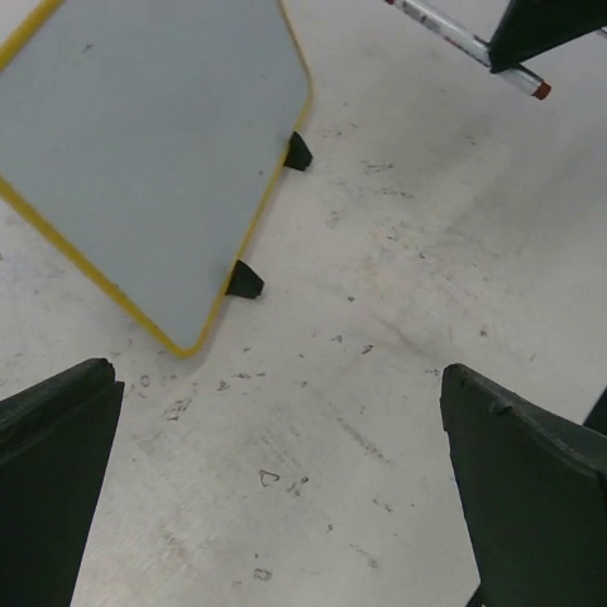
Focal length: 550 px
Fingertips to the marker, what's the distance?
Answer: 0.245 metres.
How far from the tips of my gripper is the whiteboard near [125, 116]?
Answer: 0.225 metres.
